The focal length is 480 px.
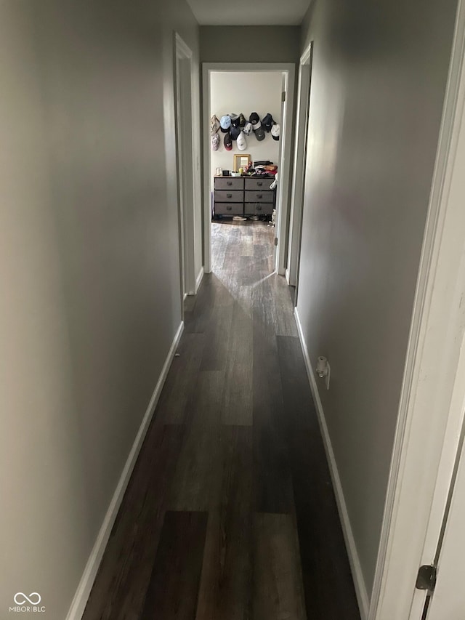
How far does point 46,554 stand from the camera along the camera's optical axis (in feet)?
4.22

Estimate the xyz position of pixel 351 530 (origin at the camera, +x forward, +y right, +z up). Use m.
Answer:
(1.75, 0.43, -0.80)

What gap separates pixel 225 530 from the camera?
1845 mm

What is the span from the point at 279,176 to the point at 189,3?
176cm

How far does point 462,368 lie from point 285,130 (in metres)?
3.82

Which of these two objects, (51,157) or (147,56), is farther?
(147,56)

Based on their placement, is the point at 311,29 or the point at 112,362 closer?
the point at 112,362

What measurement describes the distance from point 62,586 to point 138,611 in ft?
0.94

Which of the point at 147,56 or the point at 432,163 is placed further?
the point at 147,56

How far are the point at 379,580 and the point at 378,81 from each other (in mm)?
1511

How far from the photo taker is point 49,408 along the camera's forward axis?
49.9 inches

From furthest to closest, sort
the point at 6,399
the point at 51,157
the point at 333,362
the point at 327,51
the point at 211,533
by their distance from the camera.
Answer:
1. the point at 327,51
2. the point at 333,362
3. the point at 211,533
4. the point at 51,157
5. the point at 6,399

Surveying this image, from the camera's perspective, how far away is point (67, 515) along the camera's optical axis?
1418 mm

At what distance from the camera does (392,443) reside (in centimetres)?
129

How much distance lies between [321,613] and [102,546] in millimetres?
778

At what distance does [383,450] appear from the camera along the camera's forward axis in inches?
54.7

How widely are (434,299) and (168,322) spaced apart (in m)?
2.19

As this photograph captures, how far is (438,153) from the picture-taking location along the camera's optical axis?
3.34 feet

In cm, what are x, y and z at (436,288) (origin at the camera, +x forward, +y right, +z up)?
(108, 46, 5)

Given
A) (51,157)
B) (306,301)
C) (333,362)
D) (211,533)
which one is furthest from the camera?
(306,301)

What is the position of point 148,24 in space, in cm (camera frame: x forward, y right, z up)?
(233, -40, 137)

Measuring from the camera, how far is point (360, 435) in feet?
5.51

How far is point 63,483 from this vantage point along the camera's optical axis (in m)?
1.38
